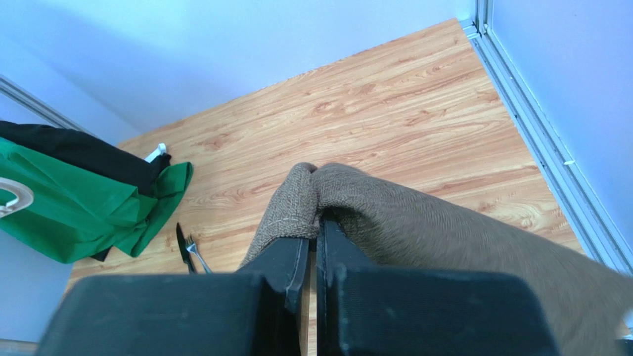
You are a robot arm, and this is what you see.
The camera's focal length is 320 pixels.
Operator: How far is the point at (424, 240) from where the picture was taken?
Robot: The scene depth at the point at (424, 240) is 13.3 centimetres.
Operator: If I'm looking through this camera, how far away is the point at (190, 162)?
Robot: The point at (190, 162) appears at a camera distance of 85.2 centimetres.
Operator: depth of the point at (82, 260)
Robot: As far as I can tell, the point at (82, 260) is 84.9 centimetres from the camera.
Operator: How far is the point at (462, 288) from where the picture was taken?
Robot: The distance from the camera to the point at (462, 288) is 3.3 centimetres.
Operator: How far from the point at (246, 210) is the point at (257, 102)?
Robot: The segment joining the point at (257, 102) and the point at (246, 210) has a length of 33.8 centimetres.
